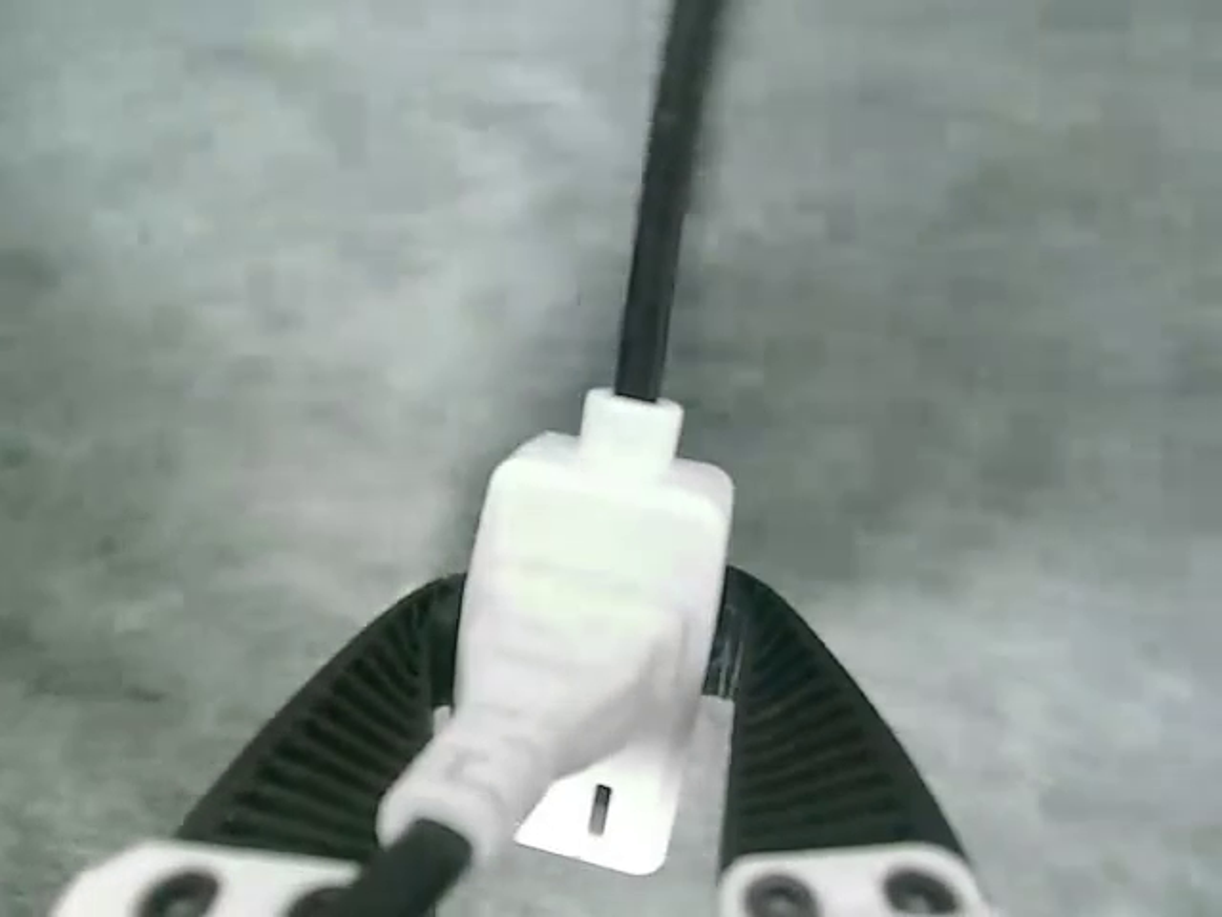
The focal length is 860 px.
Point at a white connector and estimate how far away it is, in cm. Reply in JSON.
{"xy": [592, 600], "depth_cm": 10.3}
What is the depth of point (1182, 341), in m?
0.110
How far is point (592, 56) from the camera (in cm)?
9.9
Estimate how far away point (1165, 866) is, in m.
0.147
